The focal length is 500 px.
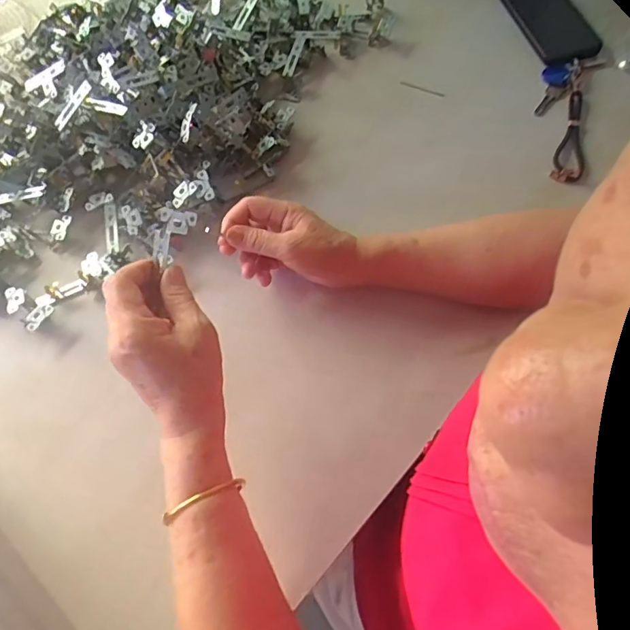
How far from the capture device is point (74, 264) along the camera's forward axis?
59.0 cm

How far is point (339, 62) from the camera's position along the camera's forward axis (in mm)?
687

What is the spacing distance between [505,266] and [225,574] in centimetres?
36.5

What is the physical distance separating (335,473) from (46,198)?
1.530 feet

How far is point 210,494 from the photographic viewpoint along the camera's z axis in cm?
35.7

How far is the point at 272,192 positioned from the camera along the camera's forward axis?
23.67 inches

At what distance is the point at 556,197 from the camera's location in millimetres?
575

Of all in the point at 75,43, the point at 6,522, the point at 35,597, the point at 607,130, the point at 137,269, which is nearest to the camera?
the point at 137,269

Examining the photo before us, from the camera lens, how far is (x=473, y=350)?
1.678 ft

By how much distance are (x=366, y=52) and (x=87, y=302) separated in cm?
49.5

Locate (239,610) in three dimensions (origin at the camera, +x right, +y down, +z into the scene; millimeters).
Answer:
(-52, 204, 343)

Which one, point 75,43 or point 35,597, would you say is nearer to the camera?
point 35,597

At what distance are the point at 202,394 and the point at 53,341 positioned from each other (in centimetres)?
27.0

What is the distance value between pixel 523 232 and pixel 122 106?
45.5cm

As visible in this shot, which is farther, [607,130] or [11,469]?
[607,130]

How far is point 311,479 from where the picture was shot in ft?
1.53

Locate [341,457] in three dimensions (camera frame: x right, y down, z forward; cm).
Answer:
(2.6, 13.7, 47.8)

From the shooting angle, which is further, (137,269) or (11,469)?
(11,469)

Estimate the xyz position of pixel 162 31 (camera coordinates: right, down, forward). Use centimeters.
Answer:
(-19.5, -36.3, 63.7)

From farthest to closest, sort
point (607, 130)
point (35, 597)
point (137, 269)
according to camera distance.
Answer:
point (607, 130)
point (35, 597)
point (137, 269)

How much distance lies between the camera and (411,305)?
52.2cm

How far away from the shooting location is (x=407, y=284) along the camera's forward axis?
51.0 centimetres

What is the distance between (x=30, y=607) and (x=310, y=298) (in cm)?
37.5
